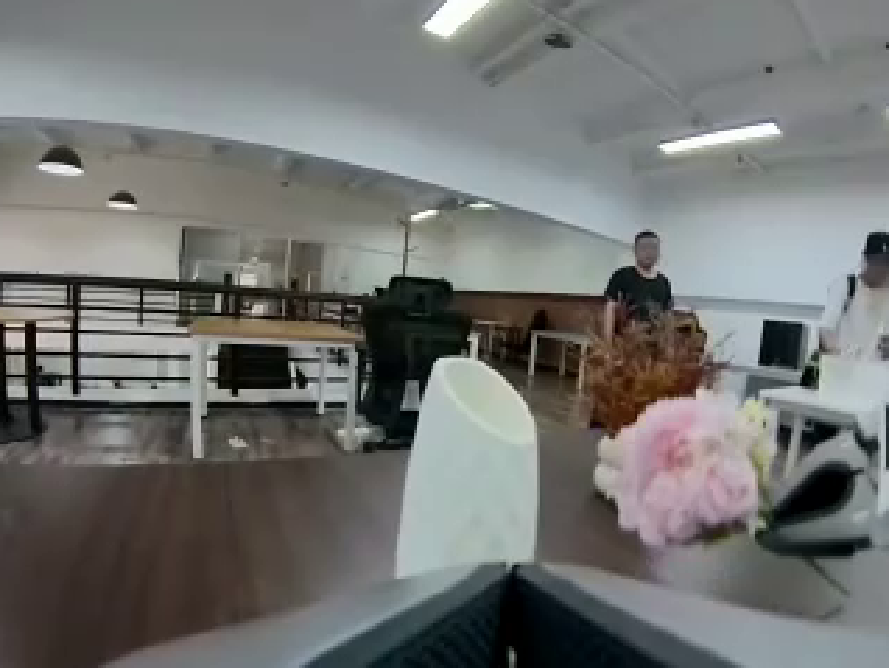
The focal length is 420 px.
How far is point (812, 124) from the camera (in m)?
3.352
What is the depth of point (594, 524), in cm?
47.3
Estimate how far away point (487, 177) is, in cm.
401.9
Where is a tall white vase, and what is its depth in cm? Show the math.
Pixel: (465, 470)
Endpoints: (409, 461), (538, 461)
Span in the image = 538 - 409 = 129 px
Physical span ≈ 6.1 cm
Depth = focal length * physical span / span in the image = 420 * 6.1 / 129 = 19.9 cm
